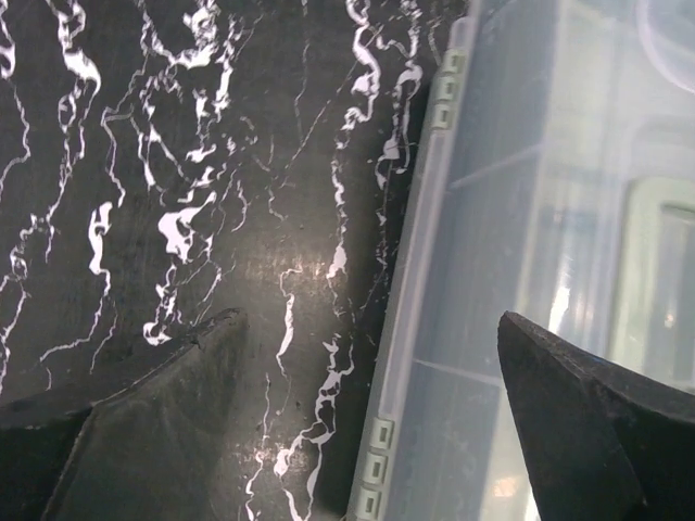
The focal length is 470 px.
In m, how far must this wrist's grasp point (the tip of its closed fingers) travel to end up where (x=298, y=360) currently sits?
0.237

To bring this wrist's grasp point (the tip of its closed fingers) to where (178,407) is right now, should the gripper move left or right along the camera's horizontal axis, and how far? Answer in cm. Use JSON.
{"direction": "left", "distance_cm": 4.3}

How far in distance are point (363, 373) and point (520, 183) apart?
0.719 ft

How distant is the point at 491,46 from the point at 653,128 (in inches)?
4.51

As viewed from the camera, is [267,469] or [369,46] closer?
[267,469]

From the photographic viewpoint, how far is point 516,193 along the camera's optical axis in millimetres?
226

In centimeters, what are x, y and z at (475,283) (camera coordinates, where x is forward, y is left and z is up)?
(24.5, -6.8, -1.2)

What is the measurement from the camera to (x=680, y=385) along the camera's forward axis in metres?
0.202

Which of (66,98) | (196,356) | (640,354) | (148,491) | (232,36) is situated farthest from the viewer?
(232,36)

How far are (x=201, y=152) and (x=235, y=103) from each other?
1.92 inches

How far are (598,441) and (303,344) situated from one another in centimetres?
30.9

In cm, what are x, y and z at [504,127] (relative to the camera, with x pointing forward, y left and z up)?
(25.3, -8.6, 7.3)

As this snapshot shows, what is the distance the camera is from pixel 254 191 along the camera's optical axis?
380 millimetres

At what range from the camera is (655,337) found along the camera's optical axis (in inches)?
7.91

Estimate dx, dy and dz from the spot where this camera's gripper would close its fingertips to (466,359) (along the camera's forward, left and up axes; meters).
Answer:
(0.086, -0.053, -0.031)

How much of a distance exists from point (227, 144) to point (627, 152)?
0.283 meters

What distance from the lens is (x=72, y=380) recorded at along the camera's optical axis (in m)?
0.337

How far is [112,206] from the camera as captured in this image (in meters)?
0.354

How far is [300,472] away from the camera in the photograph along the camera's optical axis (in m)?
0.365

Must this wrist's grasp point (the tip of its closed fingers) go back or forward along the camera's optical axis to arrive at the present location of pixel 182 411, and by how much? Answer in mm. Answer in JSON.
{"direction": "back", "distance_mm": 45}

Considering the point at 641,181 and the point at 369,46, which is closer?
the point at 641,181

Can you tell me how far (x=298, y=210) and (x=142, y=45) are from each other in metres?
0.172

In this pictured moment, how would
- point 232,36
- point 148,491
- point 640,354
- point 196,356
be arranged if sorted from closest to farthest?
point 148,491, point 196,356, point 640,354, point 232,36

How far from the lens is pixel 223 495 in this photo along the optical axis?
0.352 metres

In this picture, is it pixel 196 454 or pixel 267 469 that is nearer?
pixel 196 454

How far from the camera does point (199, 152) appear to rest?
373mm

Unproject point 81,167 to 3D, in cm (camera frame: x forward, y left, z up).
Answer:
(35.2, 19.3, 6.7)
